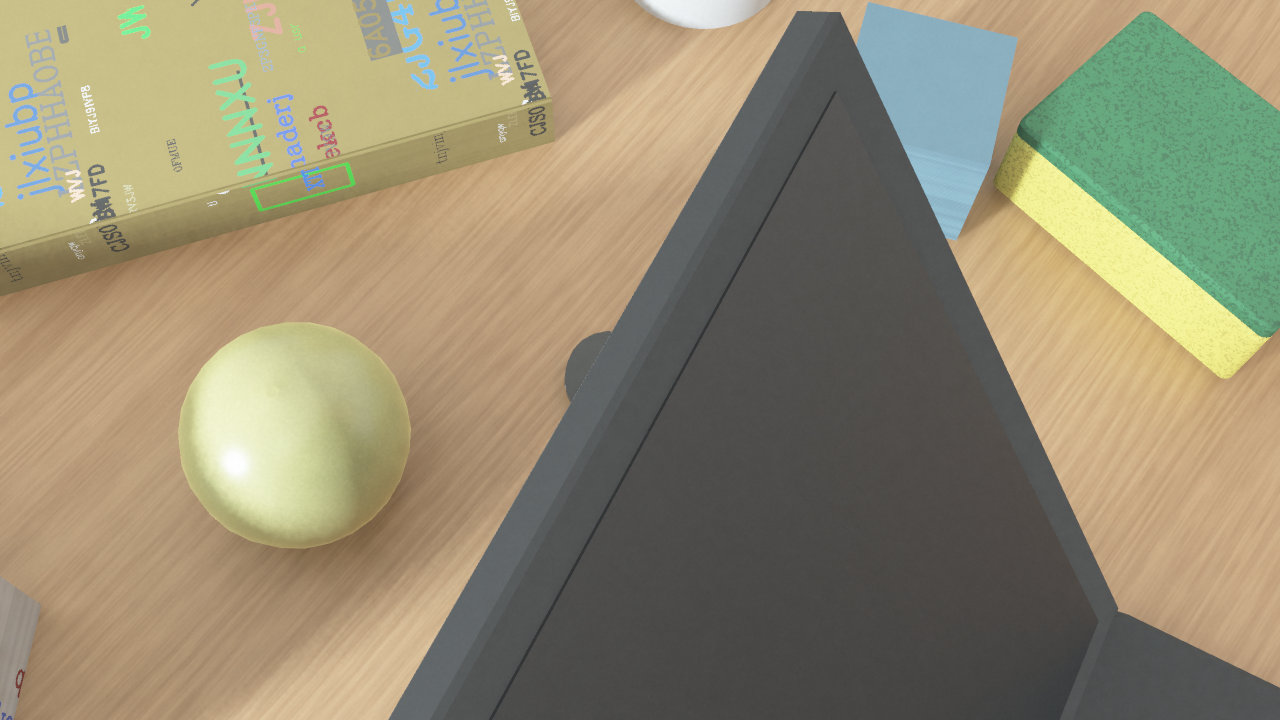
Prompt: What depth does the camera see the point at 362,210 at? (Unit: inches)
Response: about 17.0 inches

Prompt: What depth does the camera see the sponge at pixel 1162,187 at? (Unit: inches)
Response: about 15.7 inches

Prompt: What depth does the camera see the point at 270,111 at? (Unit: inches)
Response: about 16.5 inches

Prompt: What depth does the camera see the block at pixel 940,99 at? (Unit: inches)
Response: about 15.8 inches

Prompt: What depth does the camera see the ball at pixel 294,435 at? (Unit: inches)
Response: about 13.7 inches

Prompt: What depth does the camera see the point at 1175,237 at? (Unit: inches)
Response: about 15.5 inches

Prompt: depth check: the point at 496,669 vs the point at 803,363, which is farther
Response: the point at 803,363

